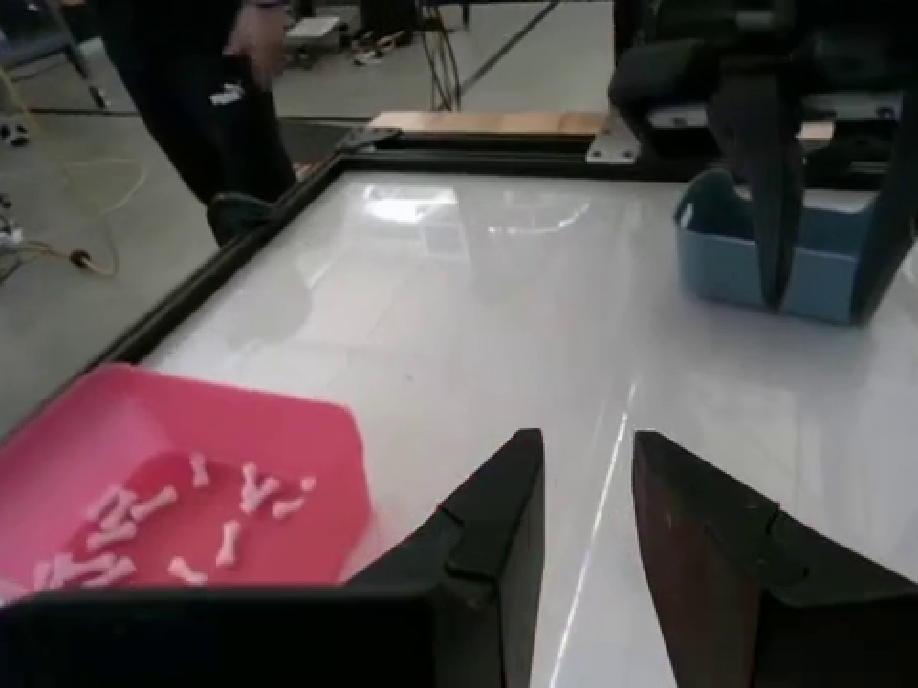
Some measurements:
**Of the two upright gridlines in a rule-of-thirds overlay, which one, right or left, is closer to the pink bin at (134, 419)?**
Left

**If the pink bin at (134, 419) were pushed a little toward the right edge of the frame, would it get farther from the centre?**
No

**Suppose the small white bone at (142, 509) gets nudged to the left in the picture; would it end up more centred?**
No

